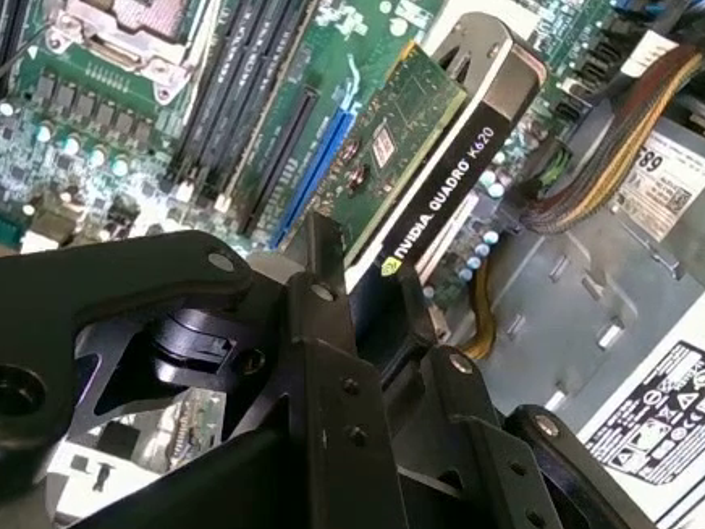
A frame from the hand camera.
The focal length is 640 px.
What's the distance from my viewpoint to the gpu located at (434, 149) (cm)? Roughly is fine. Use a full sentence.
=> In this image, the depth of the gpu located at (434, 149) is roughly 13 cm.
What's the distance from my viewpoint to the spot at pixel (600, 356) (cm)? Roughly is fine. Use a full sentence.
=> In this image, the depth of the spot at pixel (600, 356) is roughly 27 cm.
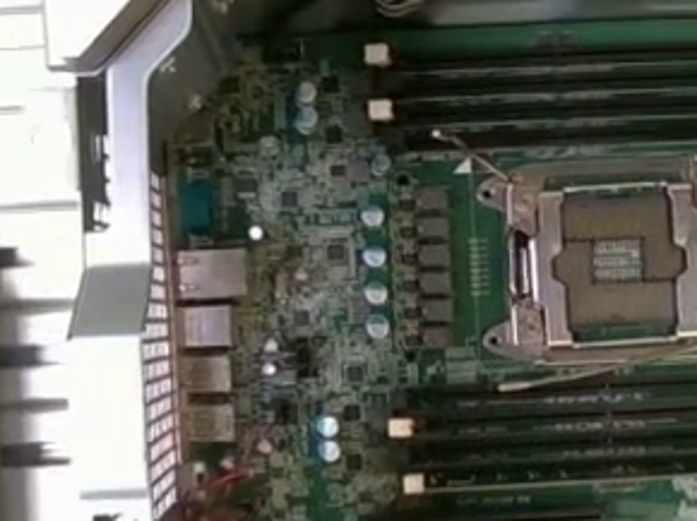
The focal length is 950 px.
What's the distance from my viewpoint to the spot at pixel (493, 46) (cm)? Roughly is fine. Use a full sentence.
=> In this image, the depth of the spot at pixel (493, 46) is roughly 36 cm.
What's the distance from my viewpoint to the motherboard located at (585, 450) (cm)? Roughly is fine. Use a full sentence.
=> In this image, the depth of the motherboard located at (585, 450) is roughly 35 cm.
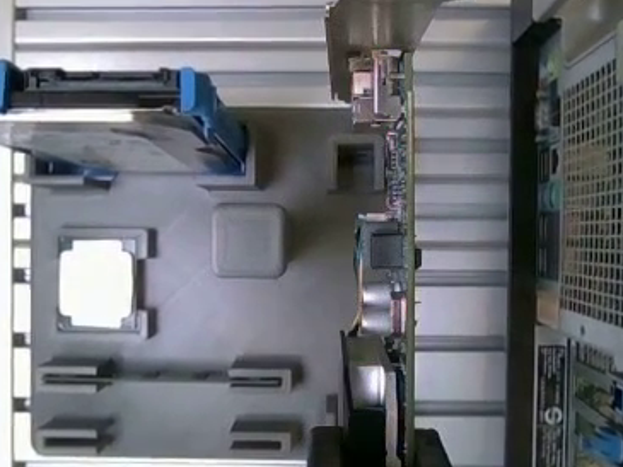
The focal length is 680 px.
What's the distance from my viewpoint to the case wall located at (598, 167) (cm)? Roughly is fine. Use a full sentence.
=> In this image, the depth of the case wall located at (598, 167) is roughly 29 cm.
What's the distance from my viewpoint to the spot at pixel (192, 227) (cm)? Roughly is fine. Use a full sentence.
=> In this image, the depth of the spot at pixel (192, 227) is roughly 40 cm.
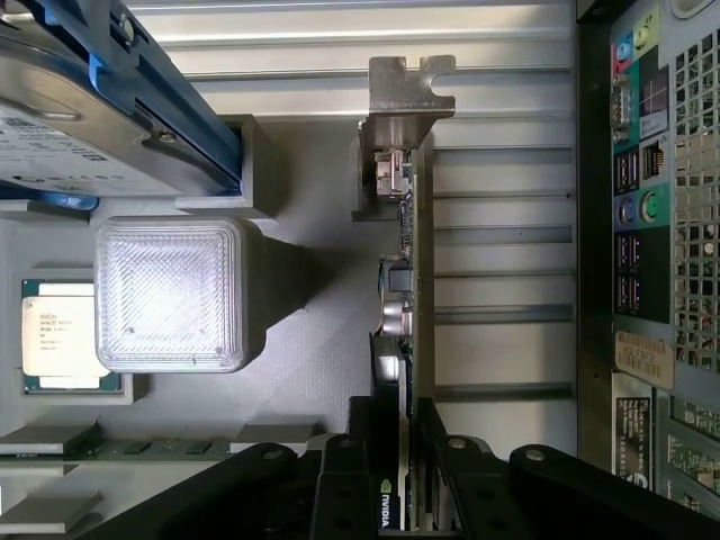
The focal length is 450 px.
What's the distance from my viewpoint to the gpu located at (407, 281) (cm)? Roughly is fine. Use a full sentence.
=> In this image, the depth of the gpu located at (407, 281) is roughly 15 cm.
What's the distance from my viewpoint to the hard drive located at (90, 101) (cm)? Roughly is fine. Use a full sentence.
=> In this image, the depth of the hard drive located at (90, 101) is roughly 10 cm.
